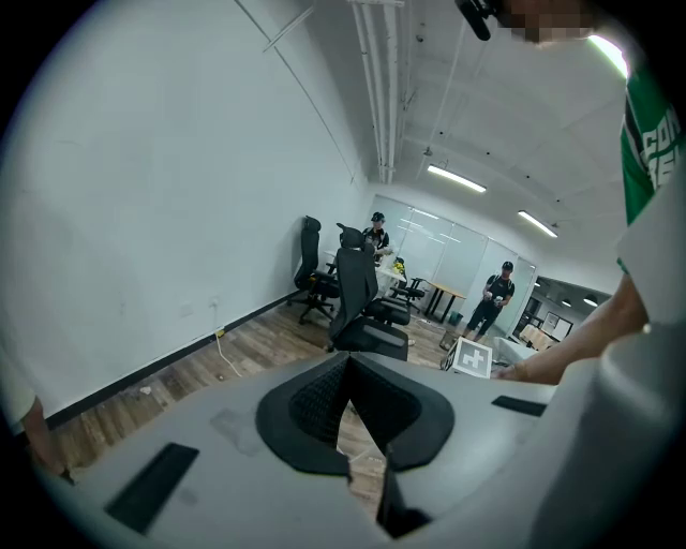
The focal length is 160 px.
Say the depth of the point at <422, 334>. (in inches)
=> 94.1 in
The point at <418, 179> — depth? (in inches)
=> 138.5 in
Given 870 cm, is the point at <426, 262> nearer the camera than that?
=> yes
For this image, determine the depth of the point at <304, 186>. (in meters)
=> 1.521 m
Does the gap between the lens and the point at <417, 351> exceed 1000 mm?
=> yes
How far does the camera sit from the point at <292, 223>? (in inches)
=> 61.9 in
